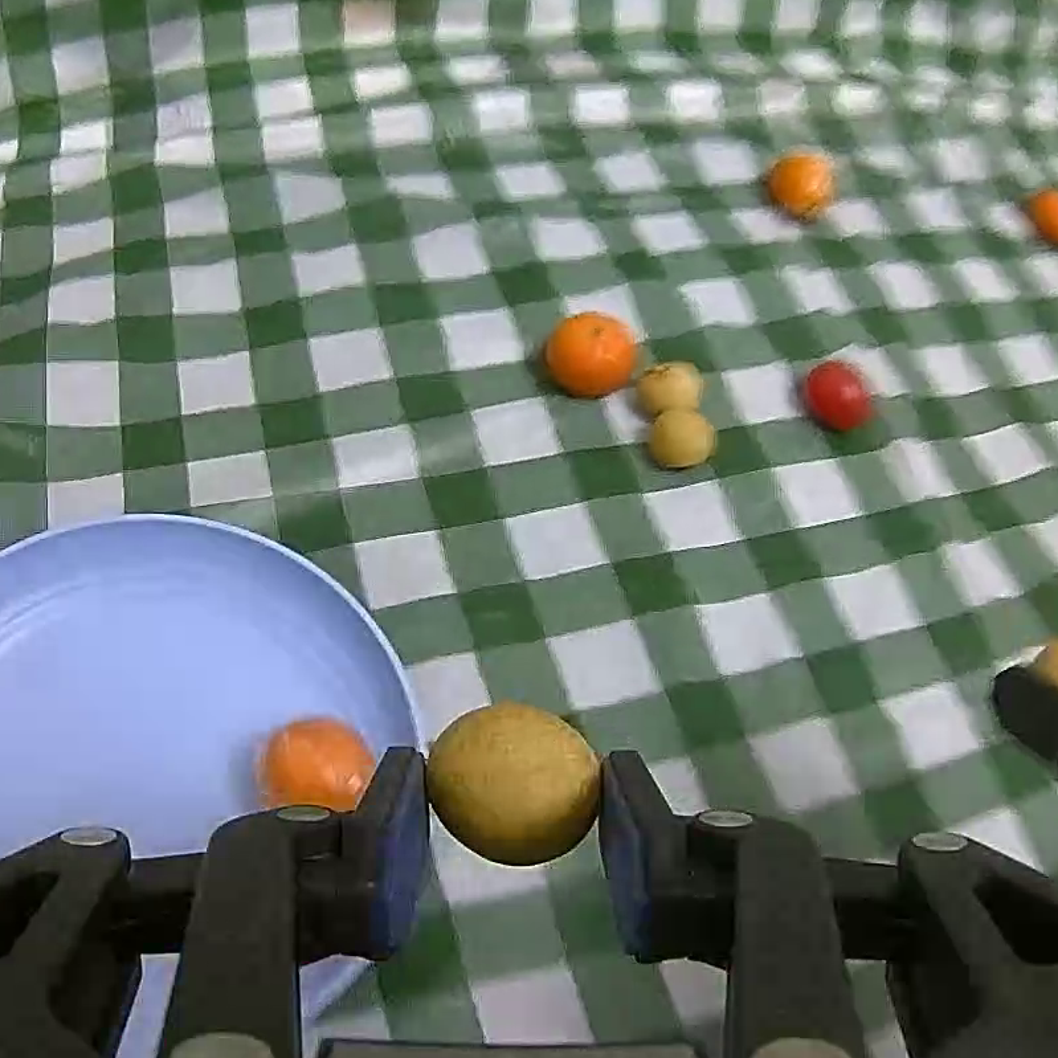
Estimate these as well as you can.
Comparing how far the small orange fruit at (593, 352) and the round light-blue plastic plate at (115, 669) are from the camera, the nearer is the round light-blue plastic plate.
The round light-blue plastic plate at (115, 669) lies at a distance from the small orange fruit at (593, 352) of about 24 cm.
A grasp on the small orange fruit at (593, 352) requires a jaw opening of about 4 cm.
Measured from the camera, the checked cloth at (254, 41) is 55 cm away.
